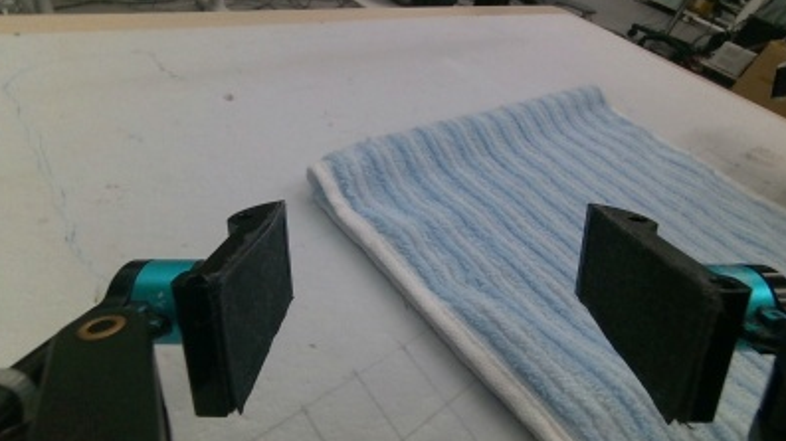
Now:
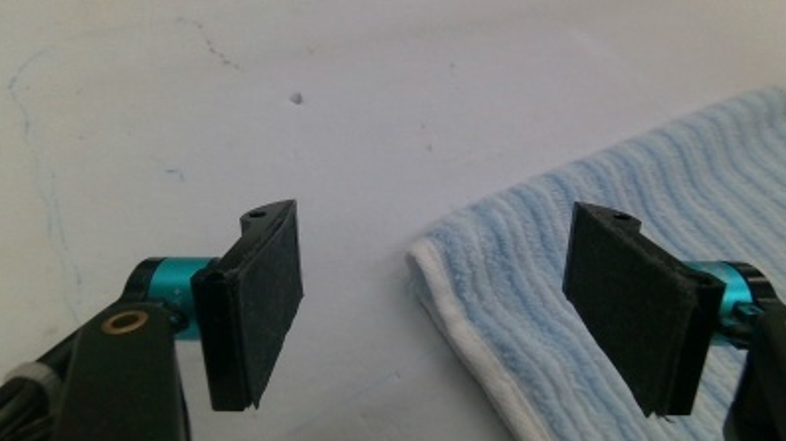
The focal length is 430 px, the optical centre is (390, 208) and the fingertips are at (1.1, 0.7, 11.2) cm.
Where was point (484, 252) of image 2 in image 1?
[362, 167]
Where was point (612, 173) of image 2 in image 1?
[461, 127]
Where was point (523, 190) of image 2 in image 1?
[391, 133]
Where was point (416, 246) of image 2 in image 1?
[314, 164]
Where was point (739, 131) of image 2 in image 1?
[563, 110]
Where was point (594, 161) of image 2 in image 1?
[450, 121]
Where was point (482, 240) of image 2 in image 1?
[360, 159]
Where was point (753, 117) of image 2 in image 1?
[573, 102]
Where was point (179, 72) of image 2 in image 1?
[137, 81]
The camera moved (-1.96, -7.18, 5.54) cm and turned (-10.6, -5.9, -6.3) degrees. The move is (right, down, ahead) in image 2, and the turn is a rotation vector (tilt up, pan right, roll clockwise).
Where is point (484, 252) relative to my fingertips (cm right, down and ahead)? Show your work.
In image 1: (362, 167)
Lens distortion: small
Corrected for the turn = (362, 167) rotated by (10.6, 5.9, 6.3) degrees = (415, 84)
Disparity in y = 84 - 252 = -168 px
Pixels from centre = 84 - 208 = -124 px
Depth = (focal length × move down - pixels from centre × move ahead) / disparity = (430 × (-7.18) - (-124) × 5.54) / (-168) = (-3087.4 - (-686.96)) / (-168) = -2400.44 / (-168) = 14.3 cm
Right of the camera = (x - centre x) × depth / focal length = (484 - 390) × 14.3 / 430 = 3.1 cm
Down from the camera = (y - centre y) × depth / focal length = (252 - 208) × 14.3 / 430 = 1.5 cm
Offset = (right, down, depth) - fingertips = (3.1, 1.5, 14.3) - (1.1, 0.7, 11.2) = (2.0, 0.8, 3.1) cm
Between the fingers? no
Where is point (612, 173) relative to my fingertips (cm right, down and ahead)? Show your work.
In image 1: (461, 127)
Lens distortion: small
Corrected for the turn = (461, 127) rotated by (10.6, 5.9, 6.3) degrees = (526, 49)
Disparity in y = 49 - 173 = -124 px
Pixels from centre = 49 - 208 = -159 px
Depth = (focal length × move down - pixels from centre × move ahead) / disparity = (430 × (-7.18) - (-159) × 5.54) / (-124) = (-3087.4 - (-880.86)) / (-124) = -2206.54 / (-124) = 17.8 cm
Right of the camera = (x - centre x) × depth / focal length = (612 - 390) × 17.8 / 430 = 9.2 cm
Down from the camera = (y - centre y) × depth / focal length = (173 - 208) × 17.8 / 430 = -1.4 cm
Offset = (right, down, depth) - fingertips = (9.2, -1.4, 17.8) - (1.1, 0.7, 11.2) = (8.1, -2.1, 6.6) cm
Between the fingers? no
